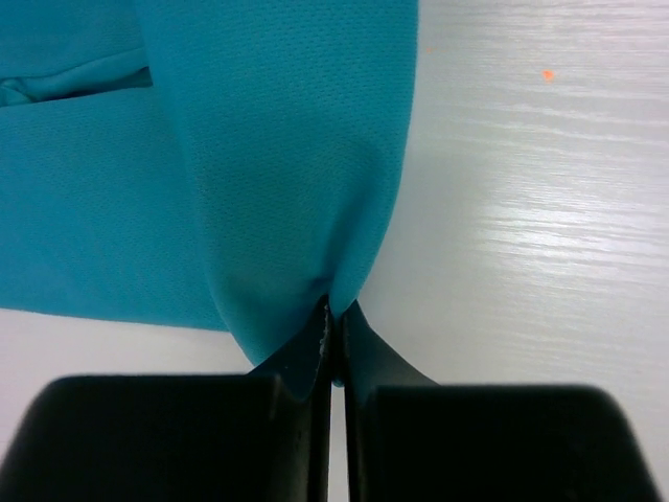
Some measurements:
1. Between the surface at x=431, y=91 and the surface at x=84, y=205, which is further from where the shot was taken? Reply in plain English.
The surface at x=84, y=205 sits farther back.
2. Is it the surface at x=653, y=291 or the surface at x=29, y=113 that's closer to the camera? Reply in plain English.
Pretty sure it's the surface at x=653, y=291.
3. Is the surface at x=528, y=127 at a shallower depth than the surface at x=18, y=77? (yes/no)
Yes.
